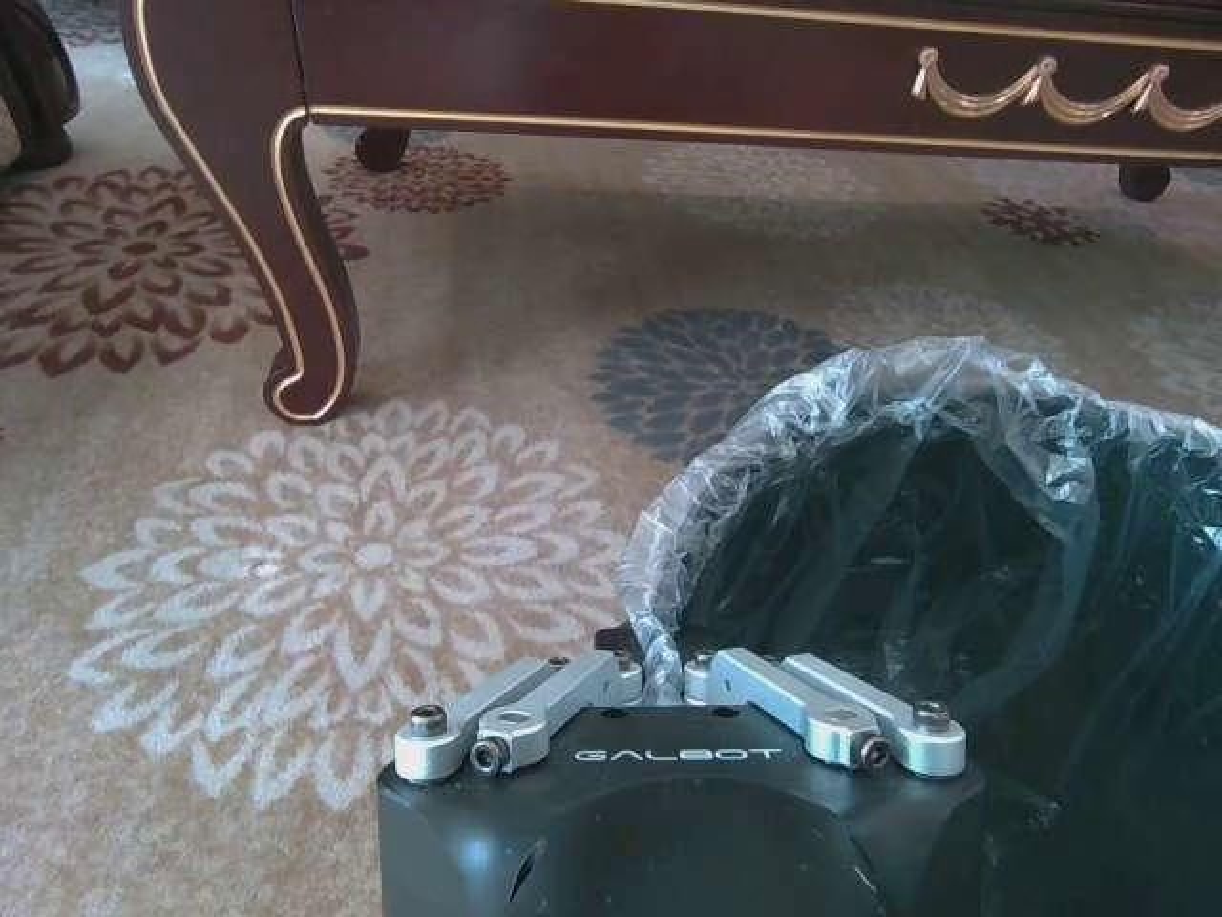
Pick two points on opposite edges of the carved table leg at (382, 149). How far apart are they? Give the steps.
True size ≈ 8.3 cm
Opposite edges: (356, 149), (405, 149)
Size in the image = 405 - 356 = 49 px
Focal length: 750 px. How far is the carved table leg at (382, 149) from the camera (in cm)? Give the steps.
Distance from the camera = focal length × true size / size in the image = 750 × 8.3 / 49 = 127.0 cm
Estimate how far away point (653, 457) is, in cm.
79.5
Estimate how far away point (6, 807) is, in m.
0.48
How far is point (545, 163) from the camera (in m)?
1.38
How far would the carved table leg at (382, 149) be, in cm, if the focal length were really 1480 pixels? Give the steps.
Distance from the camera = focal length × true size / size in the image = 1480 × 8.3 / 49 = 250.7 cm
